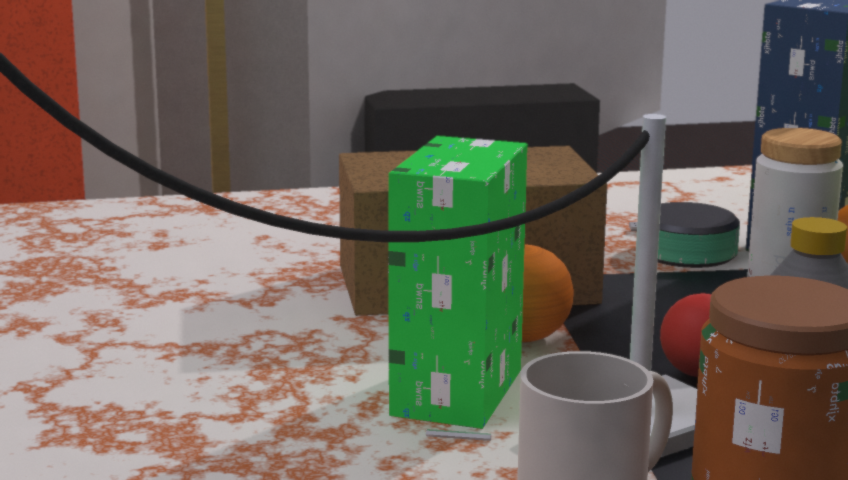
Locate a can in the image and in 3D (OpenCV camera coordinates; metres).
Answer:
(697,235), at (0.226, -0.004, 1.201)

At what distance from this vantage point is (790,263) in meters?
0.82

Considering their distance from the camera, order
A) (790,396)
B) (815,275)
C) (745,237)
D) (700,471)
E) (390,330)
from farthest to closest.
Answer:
(745,237) → (390,330) → (815,275) → (700,471) → (790,396)

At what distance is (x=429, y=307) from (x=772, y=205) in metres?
0.32

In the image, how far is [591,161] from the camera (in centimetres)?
435.2

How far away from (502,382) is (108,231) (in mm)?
493

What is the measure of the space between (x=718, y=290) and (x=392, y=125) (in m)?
3.46

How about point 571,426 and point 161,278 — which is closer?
point 571,426

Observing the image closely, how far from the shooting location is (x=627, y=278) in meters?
1.19

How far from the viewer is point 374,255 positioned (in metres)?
1.09

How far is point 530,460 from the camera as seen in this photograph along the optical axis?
0.76 meters

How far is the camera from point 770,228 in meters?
1.09

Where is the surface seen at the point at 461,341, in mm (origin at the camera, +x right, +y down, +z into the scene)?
(23, 63, 899)

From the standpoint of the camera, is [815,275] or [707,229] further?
[707,229]

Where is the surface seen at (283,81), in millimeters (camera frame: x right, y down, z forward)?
(-354, -399, 3659)

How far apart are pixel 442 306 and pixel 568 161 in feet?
0.98

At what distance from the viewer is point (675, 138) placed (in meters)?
5.58

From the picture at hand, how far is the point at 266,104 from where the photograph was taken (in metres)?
3.67
